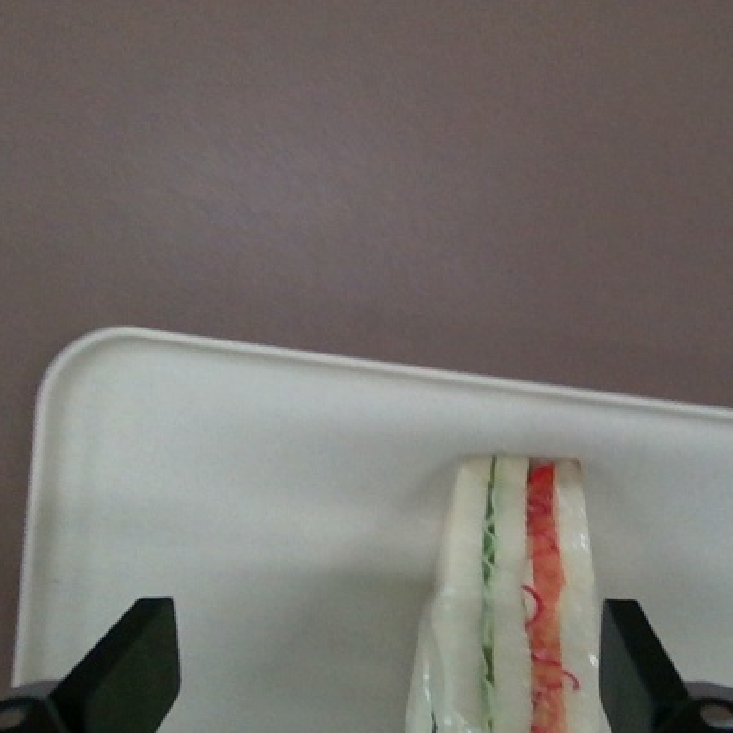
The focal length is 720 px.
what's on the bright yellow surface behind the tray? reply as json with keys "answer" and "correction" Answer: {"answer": null, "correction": "the surface behind the tray is a plain brownish colour, not bright yellow, and nothing else is visible on it"}
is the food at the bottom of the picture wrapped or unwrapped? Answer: wrapped in clear plastic
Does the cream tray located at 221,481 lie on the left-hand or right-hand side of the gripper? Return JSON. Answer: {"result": "left"}
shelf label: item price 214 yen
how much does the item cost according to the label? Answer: 214 yen
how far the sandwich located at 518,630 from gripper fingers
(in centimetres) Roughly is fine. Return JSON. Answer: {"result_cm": 7}
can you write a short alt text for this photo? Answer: a packaged sandwich with red and green fillings sits on a pale tray between two dark gripper fingers.
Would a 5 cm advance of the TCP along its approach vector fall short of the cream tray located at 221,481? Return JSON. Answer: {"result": true}
